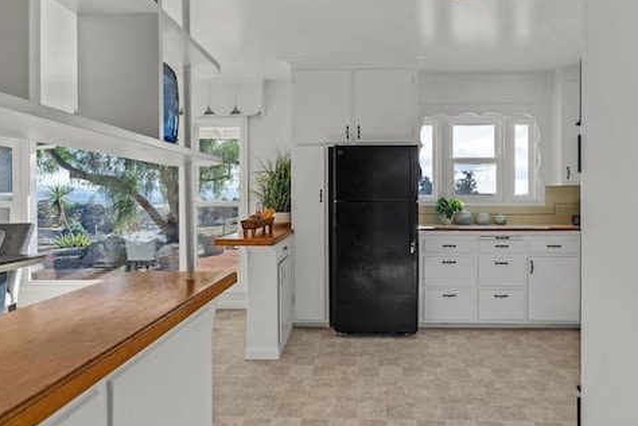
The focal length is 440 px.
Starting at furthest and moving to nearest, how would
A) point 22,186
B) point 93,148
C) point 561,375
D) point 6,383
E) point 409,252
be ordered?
point 22,186 → point 409,252 → point 561,375 → point 93,148 → point 6,383

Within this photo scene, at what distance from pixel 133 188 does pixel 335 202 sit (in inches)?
98.3

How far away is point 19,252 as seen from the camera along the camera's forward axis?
3.23 meters

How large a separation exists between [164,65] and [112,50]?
143 mm

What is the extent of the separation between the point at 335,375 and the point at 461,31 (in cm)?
271

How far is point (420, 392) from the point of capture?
110 inches

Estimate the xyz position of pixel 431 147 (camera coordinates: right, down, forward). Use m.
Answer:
(1.20, -0.69, 4.61)

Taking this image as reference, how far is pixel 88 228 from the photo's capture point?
504 centimetres

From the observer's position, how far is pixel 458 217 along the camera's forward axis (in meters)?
4.41

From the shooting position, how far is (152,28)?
1110 mm

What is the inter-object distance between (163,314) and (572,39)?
12.5ft

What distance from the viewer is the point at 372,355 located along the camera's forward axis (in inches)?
137

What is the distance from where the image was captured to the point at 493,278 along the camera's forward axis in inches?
161

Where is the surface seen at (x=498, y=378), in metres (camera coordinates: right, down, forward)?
(1.24, 1.13, 3.02)

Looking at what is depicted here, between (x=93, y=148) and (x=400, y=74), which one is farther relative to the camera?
(x=400, y=74)

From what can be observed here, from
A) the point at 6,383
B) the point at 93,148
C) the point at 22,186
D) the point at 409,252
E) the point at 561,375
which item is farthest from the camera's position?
the point at 22,186

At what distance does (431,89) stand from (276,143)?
175 centimetres

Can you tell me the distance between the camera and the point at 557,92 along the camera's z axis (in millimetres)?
4263

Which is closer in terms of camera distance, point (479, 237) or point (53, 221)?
point (479, 237)

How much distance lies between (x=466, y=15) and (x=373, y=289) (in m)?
2.29

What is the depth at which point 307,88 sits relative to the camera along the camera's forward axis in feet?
13.4

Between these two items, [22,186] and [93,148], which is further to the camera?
[22,186]

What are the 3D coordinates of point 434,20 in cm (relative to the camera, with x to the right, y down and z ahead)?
(83, -138, 309)
